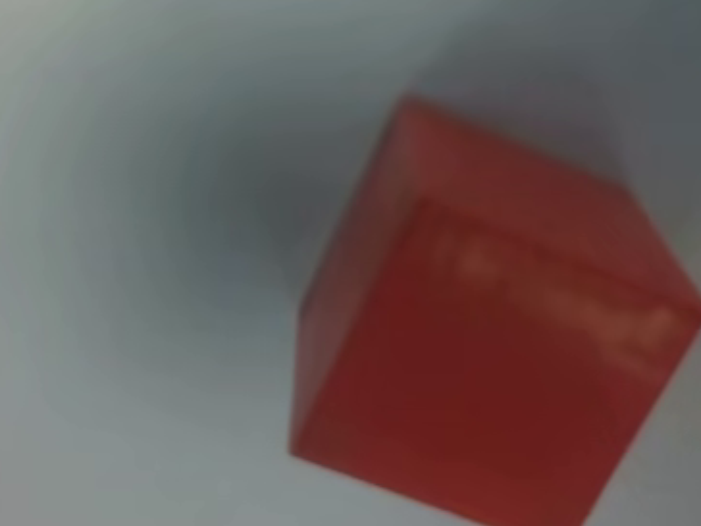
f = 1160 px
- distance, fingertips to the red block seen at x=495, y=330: 2.7 centimeters.
